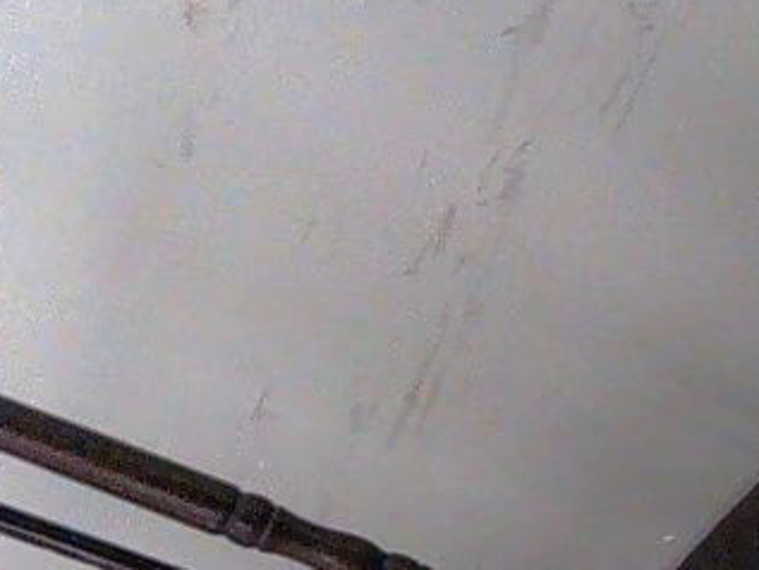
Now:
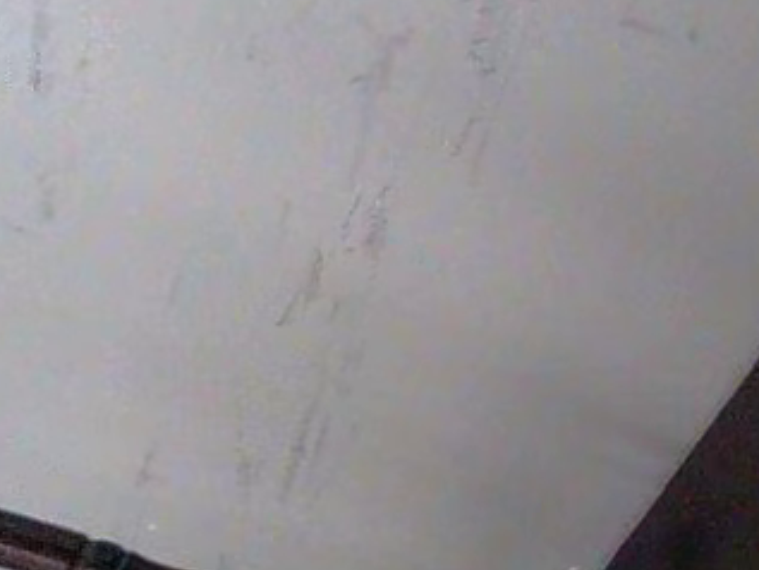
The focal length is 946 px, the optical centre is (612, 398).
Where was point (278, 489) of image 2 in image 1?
[387, 437]
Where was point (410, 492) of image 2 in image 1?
[517, 449]
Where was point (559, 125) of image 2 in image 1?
[711, 88]
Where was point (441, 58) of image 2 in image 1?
[598, 12]
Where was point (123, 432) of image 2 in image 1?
[241, 370]
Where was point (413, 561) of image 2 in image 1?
[512, 517]
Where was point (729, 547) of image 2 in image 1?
out of view
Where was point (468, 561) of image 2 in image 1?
[566, 521]
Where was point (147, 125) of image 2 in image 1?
[293, 66]
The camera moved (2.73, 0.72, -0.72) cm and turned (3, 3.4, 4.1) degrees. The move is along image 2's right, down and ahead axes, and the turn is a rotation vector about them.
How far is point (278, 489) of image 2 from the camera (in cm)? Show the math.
Match in image 1: (387, 437)
Lens distortion: small
With the camera's turn undone = (387, 437) rotated by (-3, -3.4, -4.1) degrees = (331, 506)
Disparity in x = 331 - 278 = 53 px
Pixels from centre = 331 - 612 = -281 px
Depth = (focal length × move right - pixels from centre × move ahead) / disparity = (946 × 2.73 - (-281) × (-0.72)) / 53 = (2582.58 - 202.32) / 53 = 2380.26 / 53 = 44.9 cm
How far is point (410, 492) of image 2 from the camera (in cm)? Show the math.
Match in image 1: (517, 449)
Lens distortion: small
With the camera's turn undone = (517, 449) rotated by (-3, -3.4, -4.1) degrees = (465, 508)
Disparity in x = 465 - 410 = 55 px
Pixels from centre = 465 - 612 = -147 px
Depth = (focal length × move right - pixels from centre × move ahead) / disparity = (946 × 2.73 - (-147) × (-0.72)) / 55 = (2582.58 - 105.84) / 55 = 2476.74 / 55 = 45.0 cm
